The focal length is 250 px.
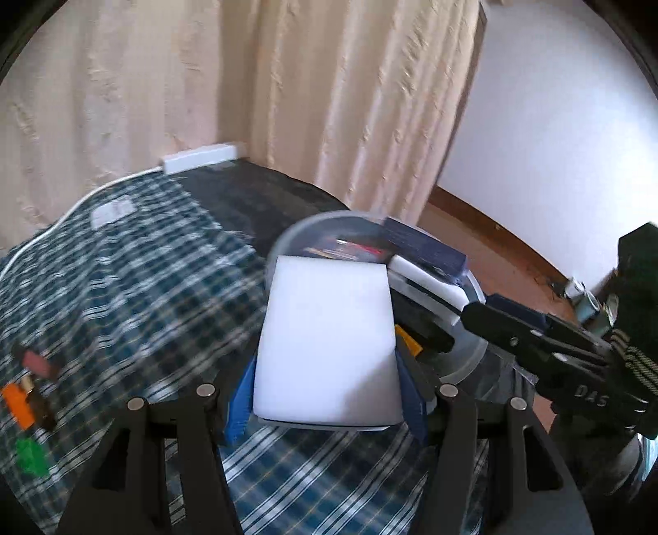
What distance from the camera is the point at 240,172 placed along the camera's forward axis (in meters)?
0.42

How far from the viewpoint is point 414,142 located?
104.0 cm

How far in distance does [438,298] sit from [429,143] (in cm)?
113.3

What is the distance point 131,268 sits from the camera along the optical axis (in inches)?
8.67

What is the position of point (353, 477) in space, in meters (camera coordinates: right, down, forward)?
(0.019, 0.136, 0.130)

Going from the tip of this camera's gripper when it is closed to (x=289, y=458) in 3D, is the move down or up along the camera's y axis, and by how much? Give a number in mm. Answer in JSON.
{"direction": "down", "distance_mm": 88}

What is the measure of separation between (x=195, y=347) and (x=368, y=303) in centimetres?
14.6

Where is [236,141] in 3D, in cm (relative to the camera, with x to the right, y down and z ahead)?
(-19.1, -29.0, 46.9)

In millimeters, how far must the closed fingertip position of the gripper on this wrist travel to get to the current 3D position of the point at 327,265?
40

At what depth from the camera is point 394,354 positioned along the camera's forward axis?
103 mm

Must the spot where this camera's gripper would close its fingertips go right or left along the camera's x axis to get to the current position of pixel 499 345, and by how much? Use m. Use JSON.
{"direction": "right", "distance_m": 0.097}

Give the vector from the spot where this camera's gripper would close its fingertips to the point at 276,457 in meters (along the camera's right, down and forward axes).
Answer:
(-0.032, 0.087, 0.004)

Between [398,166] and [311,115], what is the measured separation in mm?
765

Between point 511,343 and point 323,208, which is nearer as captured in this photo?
point 511,343

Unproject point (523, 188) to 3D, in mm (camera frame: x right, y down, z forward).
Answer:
(1822, -796, 1675)

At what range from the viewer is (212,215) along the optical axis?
309 millimetres

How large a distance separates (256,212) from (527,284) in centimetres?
233.4

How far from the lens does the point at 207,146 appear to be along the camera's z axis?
0.44 metres

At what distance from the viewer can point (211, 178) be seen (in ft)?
1.27

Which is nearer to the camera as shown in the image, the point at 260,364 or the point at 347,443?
the point at 260,364

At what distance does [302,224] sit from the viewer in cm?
26.7

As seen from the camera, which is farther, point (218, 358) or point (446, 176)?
point (446, 176)

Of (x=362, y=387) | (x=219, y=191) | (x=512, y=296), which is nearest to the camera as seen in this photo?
(x=362, y=387)

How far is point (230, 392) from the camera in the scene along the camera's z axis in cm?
7.4

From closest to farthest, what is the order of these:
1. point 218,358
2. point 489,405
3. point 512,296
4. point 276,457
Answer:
point 489,405
point 276,457
point 218,358
point 512,296

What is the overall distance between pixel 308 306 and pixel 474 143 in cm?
250.2

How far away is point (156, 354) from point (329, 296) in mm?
154
